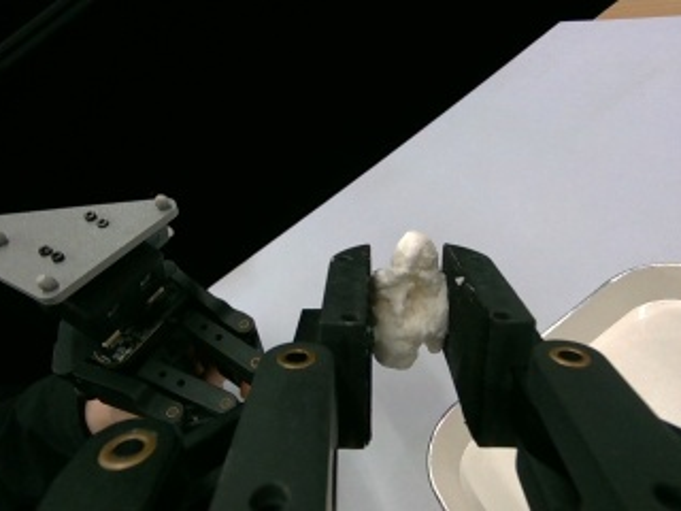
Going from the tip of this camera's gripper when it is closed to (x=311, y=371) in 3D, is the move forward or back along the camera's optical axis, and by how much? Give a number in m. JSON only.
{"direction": "back", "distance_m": 0.043}

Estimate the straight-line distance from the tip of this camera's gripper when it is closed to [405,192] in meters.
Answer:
0.327

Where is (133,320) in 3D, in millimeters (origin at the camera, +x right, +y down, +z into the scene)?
(-97, 31, 224)

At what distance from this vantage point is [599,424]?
0.055 m

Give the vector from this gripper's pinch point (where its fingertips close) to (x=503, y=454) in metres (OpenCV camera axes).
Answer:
(0.057, 0.082, 0.089)

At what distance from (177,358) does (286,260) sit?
244 millimetres

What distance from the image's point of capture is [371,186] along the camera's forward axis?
1.574 ft

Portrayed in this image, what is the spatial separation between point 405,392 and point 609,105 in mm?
269

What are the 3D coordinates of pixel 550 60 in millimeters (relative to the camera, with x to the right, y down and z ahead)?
(212, -197, 453)

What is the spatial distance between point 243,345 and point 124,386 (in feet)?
0.175

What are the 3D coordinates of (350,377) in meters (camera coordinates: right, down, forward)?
(0.002, 0.020, 0.077)

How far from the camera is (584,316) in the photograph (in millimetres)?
210

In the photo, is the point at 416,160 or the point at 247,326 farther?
the point at 416,160

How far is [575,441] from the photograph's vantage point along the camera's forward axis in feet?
0.179

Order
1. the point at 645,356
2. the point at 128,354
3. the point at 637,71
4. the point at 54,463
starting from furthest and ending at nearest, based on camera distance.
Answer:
the point at 637,71, the point at 54,463, the point at 128,354, the point at 645,356

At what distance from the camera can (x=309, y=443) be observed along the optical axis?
0.055 meters

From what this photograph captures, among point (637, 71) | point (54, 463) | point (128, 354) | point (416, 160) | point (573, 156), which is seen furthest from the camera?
point (416, 160)

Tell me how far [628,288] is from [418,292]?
166 millimetres

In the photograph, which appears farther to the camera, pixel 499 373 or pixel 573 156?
pixel 573 156

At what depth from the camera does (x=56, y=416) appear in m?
0.291

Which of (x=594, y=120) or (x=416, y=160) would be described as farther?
(x=416, y=160)

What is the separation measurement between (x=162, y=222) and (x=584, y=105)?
0.334 meters

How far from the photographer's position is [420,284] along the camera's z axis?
3.73 inches

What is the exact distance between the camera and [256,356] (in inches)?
8.53

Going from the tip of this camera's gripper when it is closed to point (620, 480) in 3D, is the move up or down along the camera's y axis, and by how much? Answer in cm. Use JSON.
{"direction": "down", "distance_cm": 1.8}

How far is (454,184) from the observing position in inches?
15.35
